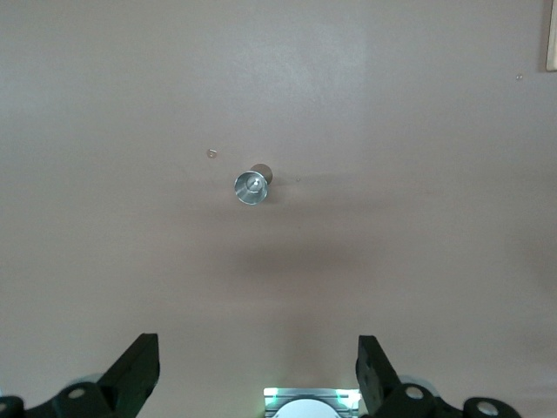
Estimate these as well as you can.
Estimate how far from the lens the spot at pixel (283, 212) is.
A: 28 cm
B: 60 cm
B
Please determine whether the spot at pixel (468, 18) is closer to the camera than the spot at pixel (468, 404).
A: Yes
B: No
B
what is distance of the spot at pixel (539, 332) to the camera
A: 41 cm
B: 100 cm
C: 64 cm
C
